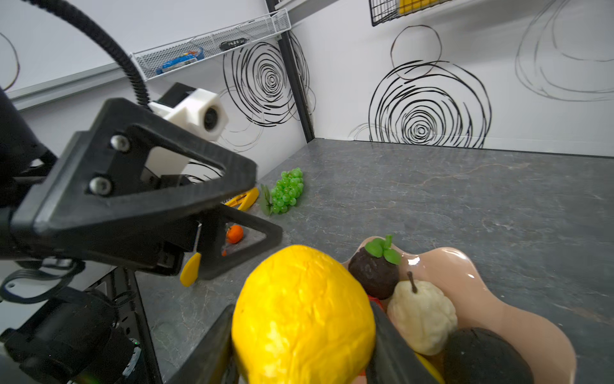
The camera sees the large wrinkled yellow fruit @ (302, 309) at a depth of 67 millimetres.
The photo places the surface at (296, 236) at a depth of 460 millimetres.
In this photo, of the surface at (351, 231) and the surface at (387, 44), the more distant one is the surface at (387, 44).
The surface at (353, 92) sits 716 millimetres from the camera.
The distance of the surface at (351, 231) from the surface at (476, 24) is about 474 millimetres.
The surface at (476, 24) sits 441 millimetres from the camera.
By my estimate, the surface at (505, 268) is 288 millimetres from the camera.
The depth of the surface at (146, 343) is 359 millimetres.
